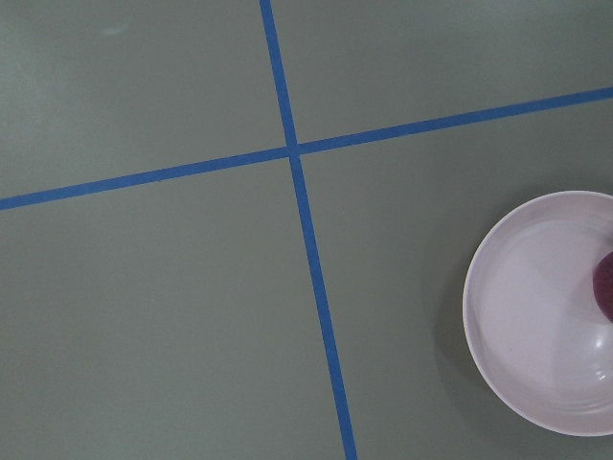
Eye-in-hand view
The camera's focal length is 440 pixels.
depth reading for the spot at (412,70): 40.8 cm
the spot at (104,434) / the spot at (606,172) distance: 49.9 cm
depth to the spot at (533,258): 38.7 cm
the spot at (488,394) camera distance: 38.3 cm
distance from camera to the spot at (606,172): 39.9 cm
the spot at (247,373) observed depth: 38.4 cm
